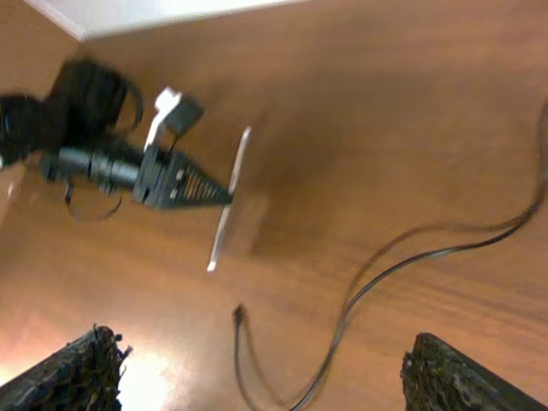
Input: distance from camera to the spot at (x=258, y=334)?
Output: 47.2 centimeters
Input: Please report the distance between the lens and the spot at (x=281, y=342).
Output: 45.4 centimeters
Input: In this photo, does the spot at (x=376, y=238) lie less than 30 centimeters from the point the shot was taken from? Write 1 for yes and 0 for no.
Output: 0
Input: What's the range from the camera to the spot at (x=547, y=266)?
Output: 35.4 centimeters
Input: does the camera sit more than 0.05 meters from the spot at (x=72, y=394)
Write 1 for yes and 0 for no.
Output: 1
